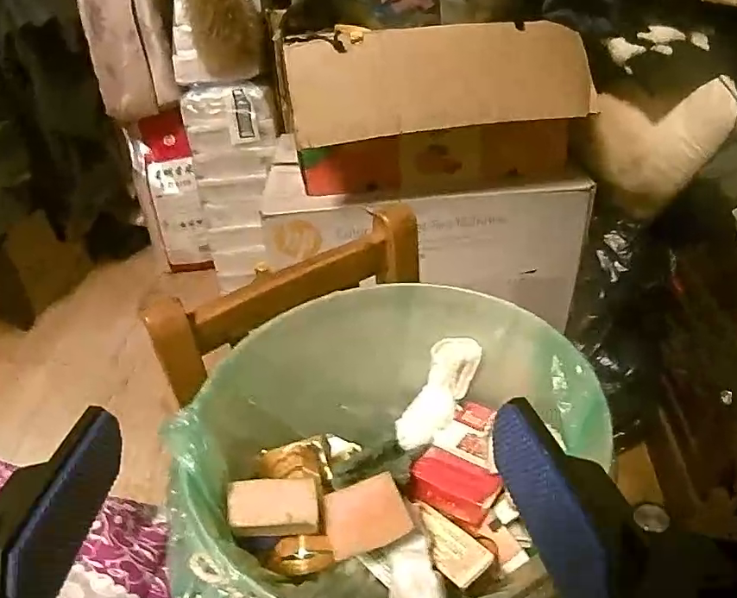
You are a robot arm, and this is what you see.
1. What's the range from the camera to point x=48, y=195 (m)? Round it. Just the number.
1.12
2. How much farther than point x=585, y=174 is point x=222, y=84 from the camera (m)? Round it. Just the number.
0.14
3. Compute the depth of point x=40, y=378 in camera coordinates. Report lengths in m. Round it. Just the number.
1.07
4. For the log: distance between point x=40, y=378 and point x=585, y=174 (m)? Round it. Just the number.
1.21
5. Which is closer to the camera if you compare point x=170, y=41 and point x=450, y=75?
point x=450, y=75
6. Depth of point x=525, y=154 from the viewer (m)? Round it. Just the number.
0.73
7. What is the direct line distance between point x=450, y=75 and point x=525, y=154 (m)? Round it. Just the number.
0.20
